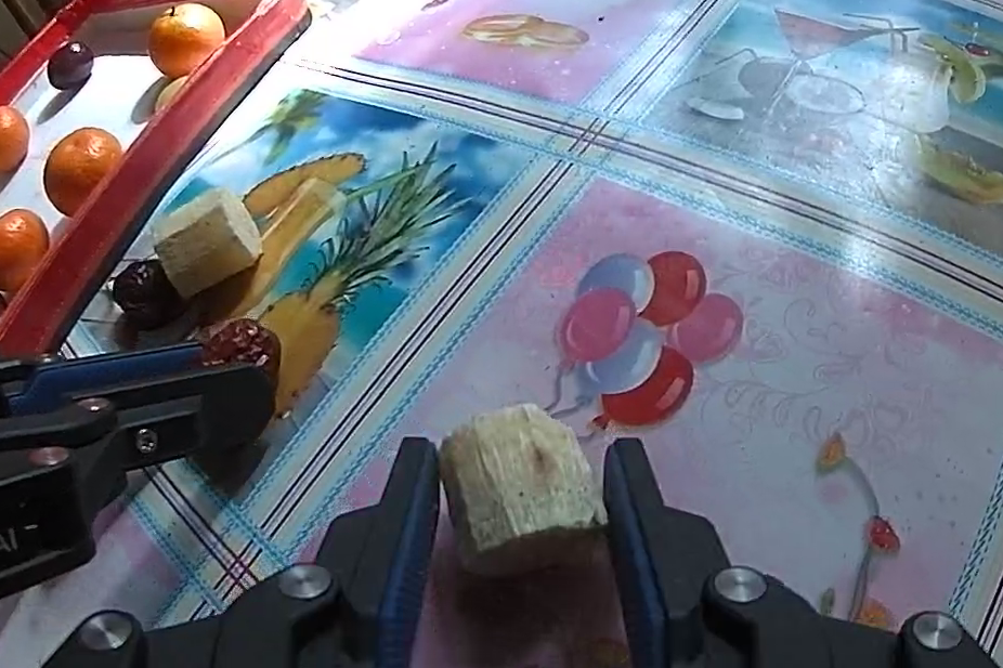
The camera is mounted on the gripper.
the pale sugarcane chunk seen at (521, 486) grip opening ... 2.6 cm
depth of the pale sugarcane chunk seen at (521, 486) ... 10.7 cm
